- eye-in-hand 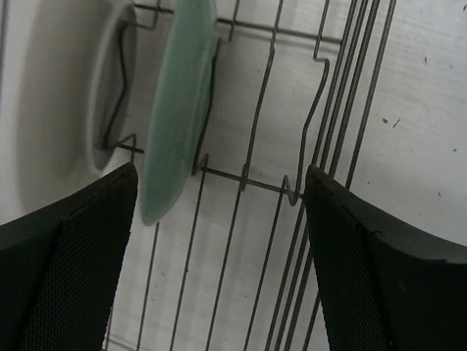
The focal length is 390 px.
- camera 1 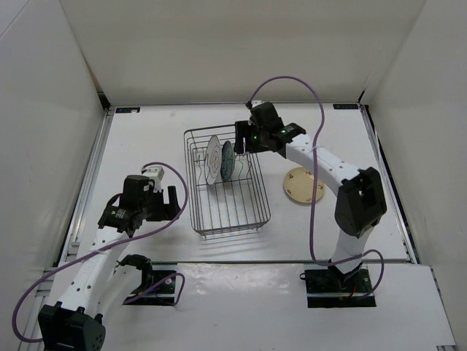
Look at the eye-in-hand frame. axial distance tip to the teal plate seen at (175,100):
0.043m.
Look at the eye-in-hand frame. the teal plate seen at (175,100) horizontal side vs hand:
Left.
